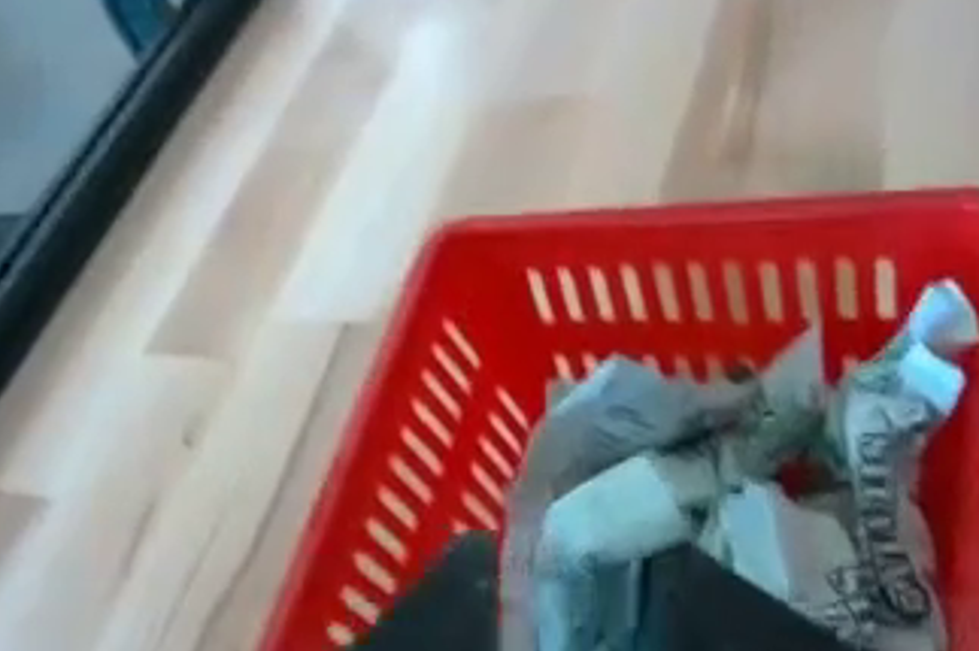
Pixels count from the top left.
Report the horizontal and vertical correction that brings the gripper in line with the red basket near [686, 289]. Use centimetres.
3.1 cm to the right, 1.0 cm up
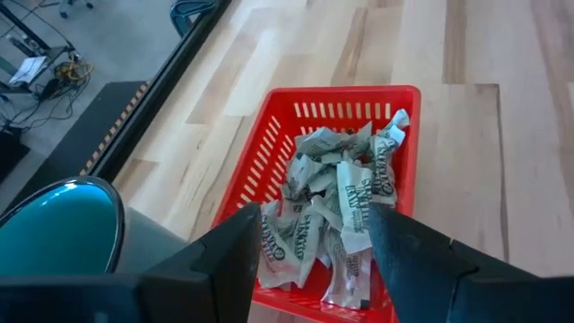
Report the horizontal and vertical correction that brings the gripper in line with the red basket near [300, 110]. Use centimetres.
0.2 cm to the left, 1.6 cm up
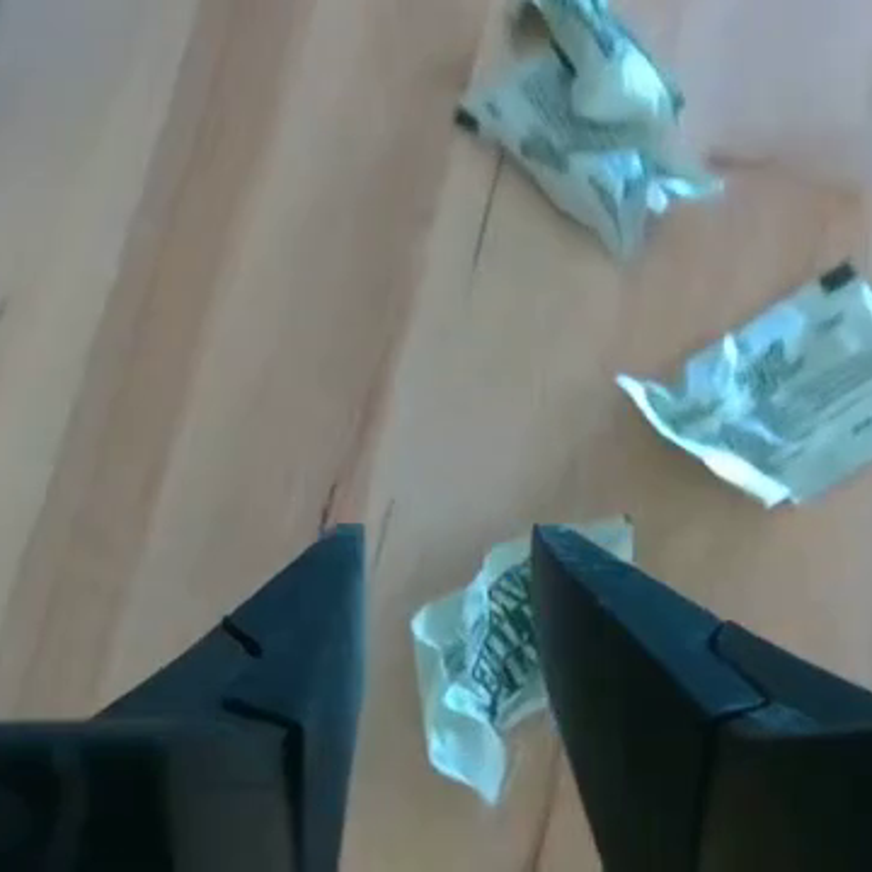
Report the horizontal and vertical correction that brings the gripper in line with the crinkled green-and-white wrapper near [473, 628]. Use centimetres.
0.4 cm to the right, 2.5 cm down
